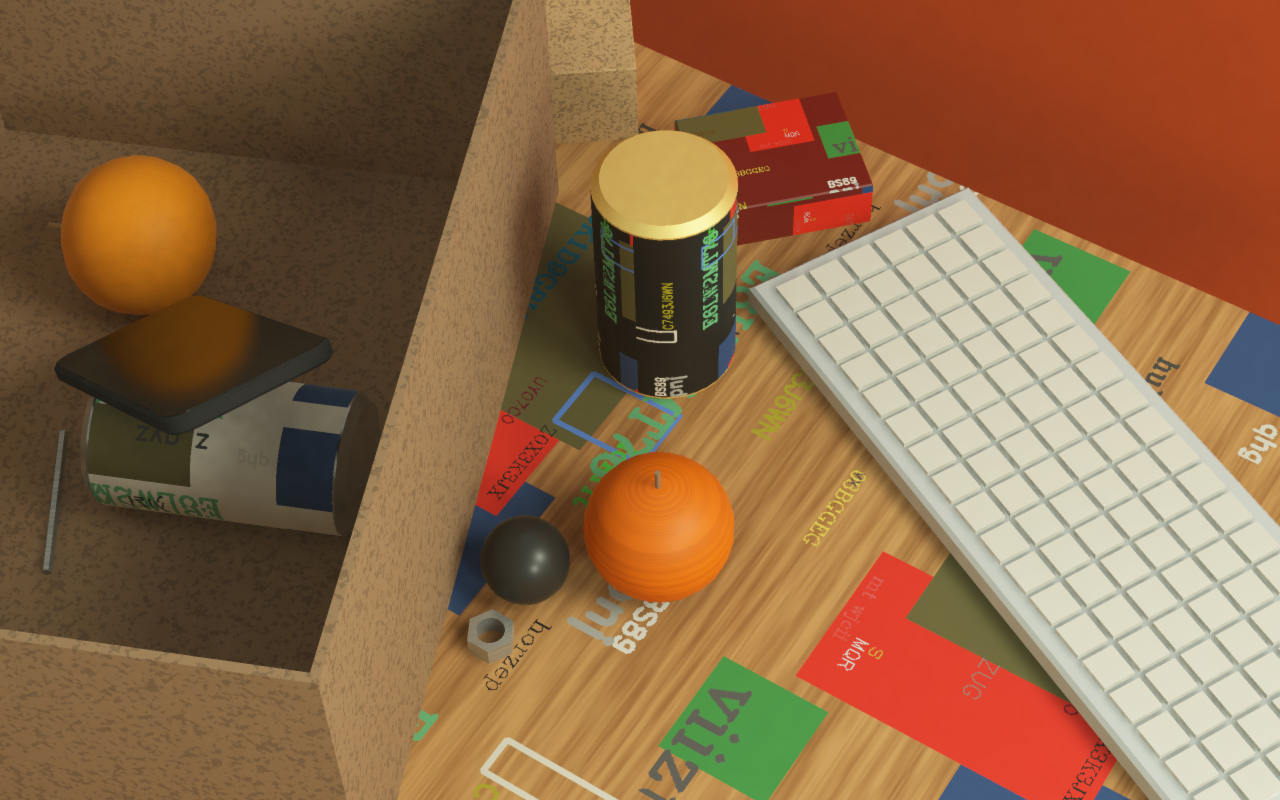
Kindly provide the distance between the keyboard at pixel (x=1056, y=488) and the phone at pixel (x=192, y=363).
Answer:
about 38.9 centimeters
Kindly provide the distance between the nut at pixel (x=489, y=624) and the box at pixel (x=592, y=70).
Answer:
about 30.7 centimeters
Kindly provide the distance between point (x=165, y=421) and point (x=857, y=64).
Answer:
about 78.2 centimeters
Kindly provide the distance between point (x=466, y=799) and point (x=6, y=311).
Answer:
about 36.2 centimeters
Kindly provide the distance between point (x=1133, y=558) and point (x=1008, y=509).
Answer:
about 5.9 centimeters
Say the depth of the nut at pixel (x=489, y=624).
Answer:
about 105.3 centimeters
